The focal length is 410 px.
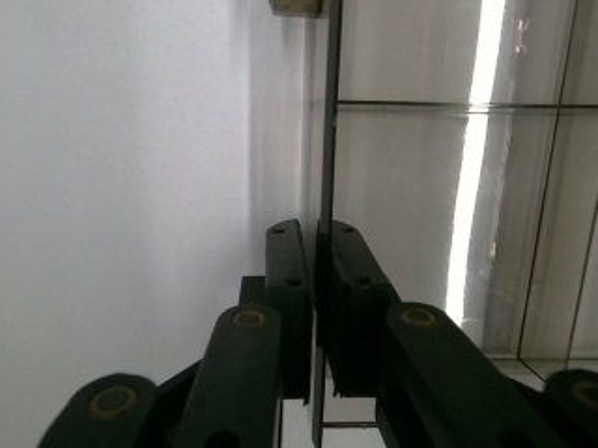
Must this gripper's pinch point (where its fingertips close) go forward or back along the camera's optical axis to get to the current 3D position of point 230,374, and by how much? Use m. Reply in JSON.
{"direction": "back", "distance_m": 0.059}

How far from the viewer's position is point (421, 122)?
11.2 centimetres

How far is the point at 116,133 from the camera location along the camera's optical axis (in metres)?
0.102

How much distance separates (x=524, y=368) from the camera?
0.135 metres

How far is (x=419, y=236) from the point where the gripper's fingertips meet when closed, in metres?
0.034

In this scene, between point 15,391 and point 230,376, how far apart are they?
0.341ft

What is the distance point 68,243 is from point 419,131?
101 millimetres

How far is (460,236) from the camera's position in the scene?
0.121 meters

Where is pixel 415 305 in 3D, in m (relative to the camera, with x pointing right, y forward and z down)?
(0.020, 0.072, 0.014)

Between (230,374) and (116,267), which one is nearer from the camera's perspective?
(230,374)

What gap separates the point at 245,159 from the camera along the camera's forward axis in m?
0.108

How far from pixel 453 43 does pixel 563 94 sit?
0.035m

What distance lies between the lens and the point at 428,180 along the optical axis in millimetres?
116

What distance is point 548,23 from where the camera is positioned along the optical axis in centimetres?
11.1

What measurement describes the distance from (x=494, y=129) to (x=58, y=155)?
0.385ft

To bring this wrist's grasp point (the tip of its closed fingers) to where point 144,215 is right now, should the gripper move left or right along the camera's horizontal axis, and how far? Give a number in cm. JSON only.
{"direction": "left", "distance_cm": 4.4}

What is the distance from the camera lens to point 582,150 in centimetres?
12.0

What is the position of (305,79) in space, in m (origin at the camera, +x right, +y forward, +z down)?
(0.002, 0.104, -0.037)

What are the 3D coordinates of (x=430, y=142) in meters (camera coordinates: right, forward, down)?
(0.036, 0.114, -0.022)

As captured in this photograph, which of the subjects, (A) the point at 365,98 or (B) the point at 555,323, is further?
(B) the point at 555,323

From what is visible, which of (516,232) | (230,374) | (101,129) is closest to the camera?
(230,374)

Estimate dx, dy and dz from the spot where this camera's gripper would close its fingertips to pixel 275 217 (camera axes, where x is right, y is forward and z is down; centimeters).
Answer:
(-0.8, -1.0, -0.8)

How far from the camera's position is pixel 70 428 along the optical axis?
45 millimetres

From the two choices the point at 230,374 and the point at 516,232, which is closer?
the point at 230,374

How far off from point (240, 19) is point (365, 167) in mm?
50

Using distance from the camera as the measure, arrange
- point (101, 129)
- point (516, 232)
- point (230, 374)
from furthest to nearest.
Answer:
point (516, 232) > point (101, 129) > point (230, 374)

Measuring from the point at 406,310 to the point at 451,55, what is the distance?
0.074 metres
